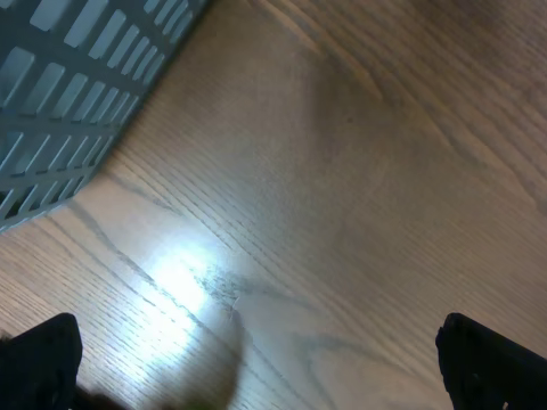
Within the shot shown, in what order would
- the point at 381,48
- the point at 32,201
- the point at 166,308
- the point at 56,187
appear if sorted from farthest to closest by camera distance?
the point at 166,308
the point at 381,48
the point at 56,187
the point at 32,201

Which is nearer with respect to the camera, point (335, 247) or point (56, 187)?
point (56, 187)

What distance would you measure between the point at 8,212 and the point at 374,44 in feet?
0.96

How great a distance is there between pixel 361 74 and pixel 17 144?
10.10 inches

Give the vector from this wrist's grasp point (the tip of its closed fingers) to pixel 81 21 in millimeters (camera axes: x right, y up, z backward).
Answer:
(-75, 111, -56)

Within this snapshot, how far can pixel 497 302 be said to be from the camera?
33.2 cm

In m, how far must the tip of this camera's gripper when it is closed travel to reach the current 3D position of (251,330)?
0.26

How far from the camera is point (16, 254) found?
0.34 meters

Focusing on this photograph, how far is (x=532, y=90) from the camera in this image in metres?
0.31

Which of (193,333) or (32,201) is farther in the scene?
(193,333)

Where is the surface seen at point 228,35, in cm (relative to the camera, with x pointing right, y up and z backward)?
(-3.8, 14.4, -31.2)

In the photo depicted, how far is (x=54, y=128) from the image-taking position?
0.611ft

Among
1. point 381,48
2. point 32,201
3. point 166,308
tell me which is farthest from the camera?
point 166,308

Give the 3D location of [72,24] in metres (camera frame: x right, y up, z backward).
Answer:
(-0.082, 0.074, -0.146)

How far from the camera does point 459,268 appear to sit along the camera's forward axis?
330 millimetres

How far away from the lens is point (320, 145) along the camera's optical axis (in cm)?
32.0

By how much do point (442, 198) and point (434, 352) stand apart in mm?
139

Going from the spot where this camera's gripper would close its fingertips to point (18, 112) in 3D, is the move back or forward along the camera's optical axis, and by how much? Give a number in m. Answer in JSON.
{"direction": "forward", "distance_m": 0.055}

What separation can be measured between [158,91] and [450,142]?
0.25 m

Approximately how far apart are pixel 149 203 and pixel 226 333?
13.8cm

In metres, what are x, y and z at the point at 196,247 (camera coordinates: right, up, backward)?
(-0.070, -0.039, -0.331)

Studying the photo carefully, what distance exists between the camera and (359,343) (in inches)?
13.32

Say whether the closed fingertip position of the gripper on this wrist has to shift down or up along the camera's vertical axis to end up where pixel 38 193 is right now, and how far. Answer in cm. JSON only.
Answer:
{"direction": "up", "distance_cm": 4.1}

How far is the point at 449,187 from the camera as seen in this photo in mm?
323

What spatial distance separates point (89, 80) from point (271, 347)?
0.874 ft

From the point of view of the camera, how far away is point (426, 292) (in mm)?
332
